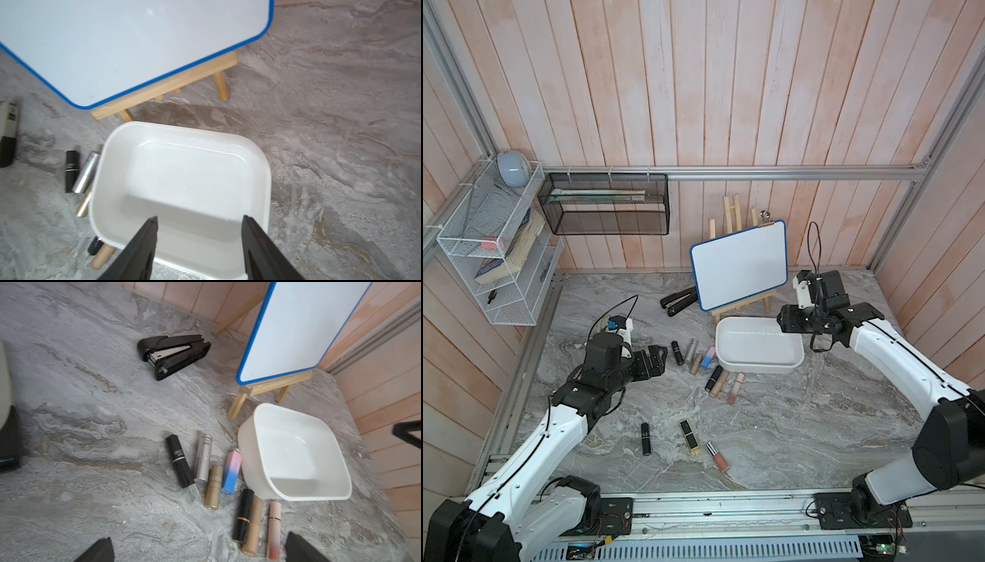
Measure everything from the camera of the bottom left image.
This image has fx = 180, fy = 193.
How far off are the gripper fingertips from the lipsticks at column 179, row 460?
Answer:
Approx. 17.2 centimeters
